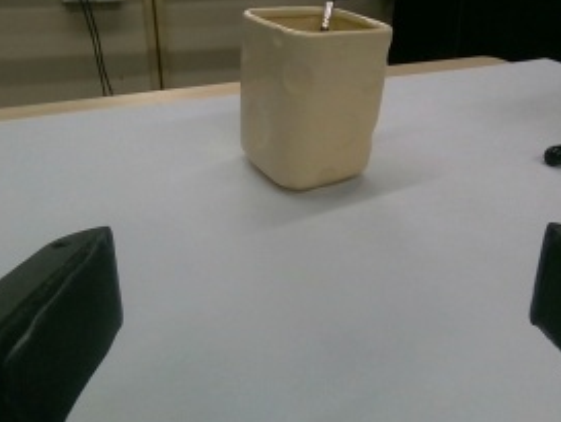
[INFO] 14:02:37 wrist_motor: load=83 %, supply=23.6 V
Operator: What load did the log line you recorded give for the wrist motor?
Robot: The log line gave a wrist motor load of 83 %.
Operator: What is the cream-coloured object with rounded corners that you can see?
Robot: It is a squarish, open-topped container, like a cup or a pot.
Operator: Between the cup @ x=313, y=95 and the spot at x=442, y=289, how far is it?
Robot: Just about 13.6 cm.
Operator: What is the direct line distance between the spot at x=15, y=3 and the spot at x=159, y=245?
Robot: 127.8 cm or so.
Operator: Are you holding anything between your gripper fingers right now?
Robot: No, there is nothing held between my gripper fingers.
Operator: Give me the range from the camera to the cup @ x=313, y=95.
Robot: I'd say 27.4 cm.
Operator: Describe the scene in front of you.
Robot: A cream-coloured, squarish container stands on a pale tabletop, with something thin poking up out of it. Two dark gripper fingers show at the left and right edges, and a small black object sits near the right edge. Behind the table are a beige surface with dark cables and a dark area.
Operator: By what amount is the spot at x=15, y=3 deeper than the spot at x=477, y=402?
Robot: 101.4 cm.
